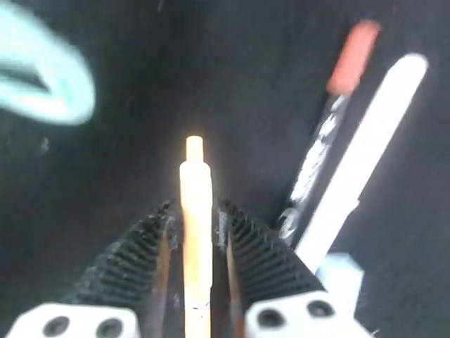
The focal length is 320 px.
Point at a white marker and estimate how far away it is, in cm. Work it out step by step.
Position in the image: (365, 151)
Endpoints: (345, 152), (374, 167)
Span in the image = √((374 - 345)² + (167 - 152)²) = 33 px
True span ≈ 1.4 cm
Depth = focal length × true span / span in the image = 320 × 1.4 / 33 = 13.6 cm
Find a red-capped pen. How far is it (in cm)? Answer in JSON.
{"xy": [349, 60], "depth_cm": 12.4}
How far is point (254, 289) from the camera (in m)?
0.09
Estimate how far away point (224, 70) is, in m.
0.12
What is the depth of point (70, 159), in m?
0.13
